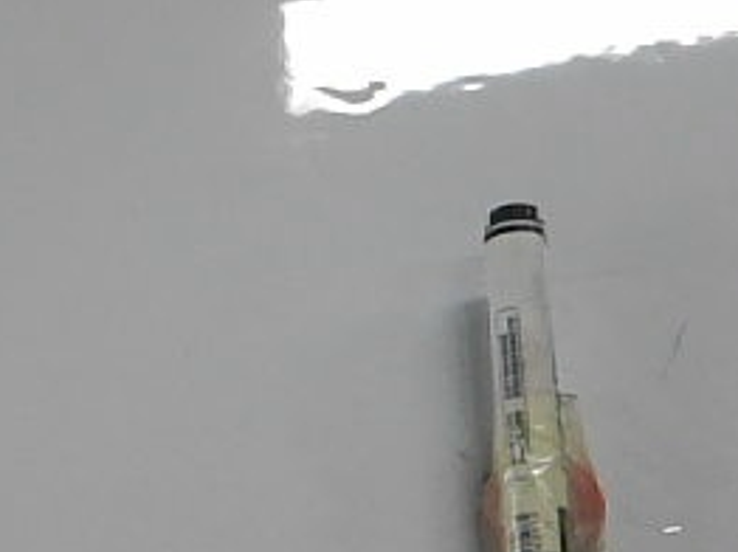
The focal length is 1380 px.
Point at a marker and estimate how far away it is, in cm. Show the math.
Position in the image: (528, 466)
Edge pixels: (499, 483), (567, 479)
Size in the image = √((567 − 499)² + (483 − 479)²) = 68 px
True size ≈ 1.6 cm
Depth = focal length × true size ÷ size in the image = 1380 × 1.6 ÷ 68 = 32.5 cm
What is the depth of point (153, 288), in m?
0.379
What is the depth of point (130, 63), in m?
0.402
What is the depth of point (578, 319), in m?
0.370
